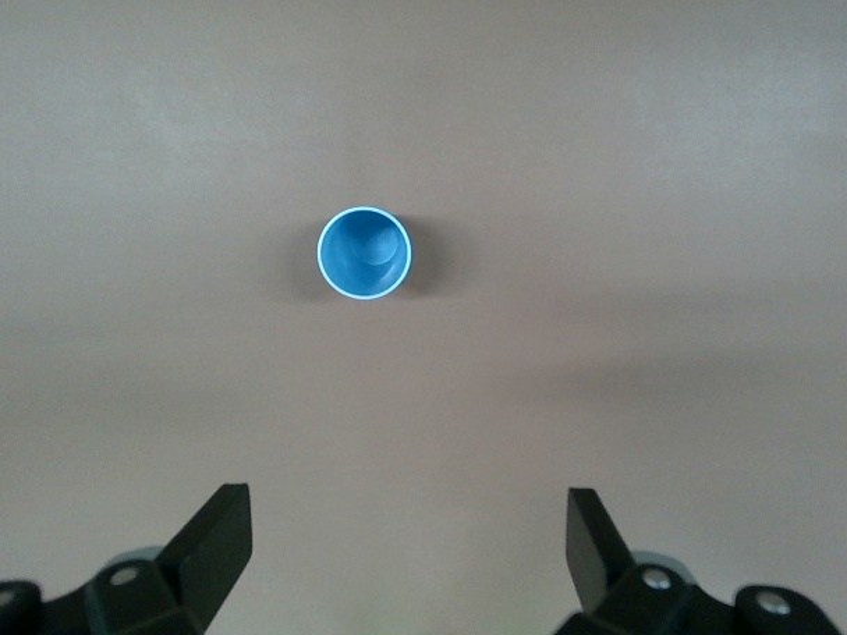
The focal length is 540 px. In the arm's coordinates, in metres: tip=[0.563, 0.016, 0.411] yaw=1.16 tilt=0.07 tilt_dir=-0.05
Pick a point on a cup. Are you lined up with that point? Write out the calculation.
Cup: at (364, 251)
Spot straight below the gripper: (425, 289)
Offset right in the picture ≈ -0.062 m
Offset up in the picture ≈ 0.042 m
Picture right, in the arm's axes = (cos(yaw), sin(yaw)) = (cos(1.16), sin(1.16)) = (0.399, 0.917)
Picture up, in the arm's axes = (-sin(yaw), cos(yaw)) = (-0.917, 0.399)
Move = offset right × picture right + offset up × picture up = -0.062 × (0.399, 0.917) + 0.042 × (-0.917, 0.399) = (-0.063, -0.040) m
Goal = tip + move = (0.563, 0.016) + (-0.063, -0.040) = (0.500, -0.024) m
Length of the move = √((-0.063)² + (-0.040)²) = 0.075 m
Lined up (within 0.02 m)? 0.075 ≥ 0.02, so no
